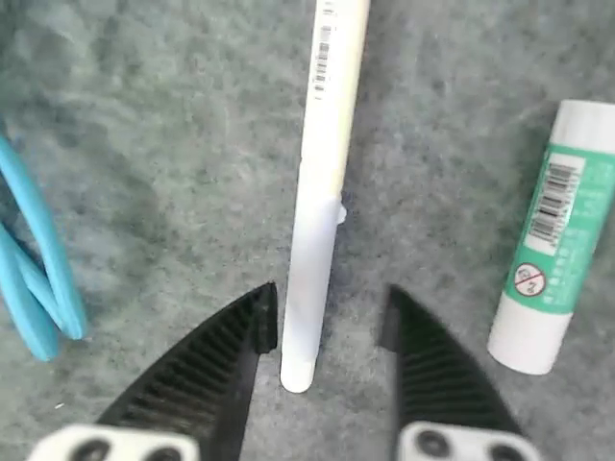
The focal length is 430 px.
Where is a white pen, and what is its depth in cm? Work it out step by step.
Location: (311, 222)
Opposite edges: (297, 192), (342, 197)
Span in the image = √((342 − 297)² + (197 − 192)²) = 45 px
Actual span ≈ 1.3 cm
Depth = focal length × actual span / span in the image = 430 × 1.3 / 45 = 12.4 cm
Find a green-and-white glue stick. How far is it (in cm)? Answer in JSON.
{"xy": [553, 240], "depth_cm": 12.6}
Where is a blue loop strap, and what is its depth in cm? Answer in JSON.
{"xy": [39, 279], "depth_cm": 13.6}
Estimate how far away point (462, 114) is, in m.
0.132
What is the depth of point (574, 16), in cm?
12.6
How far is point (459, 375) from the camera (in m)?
0.094
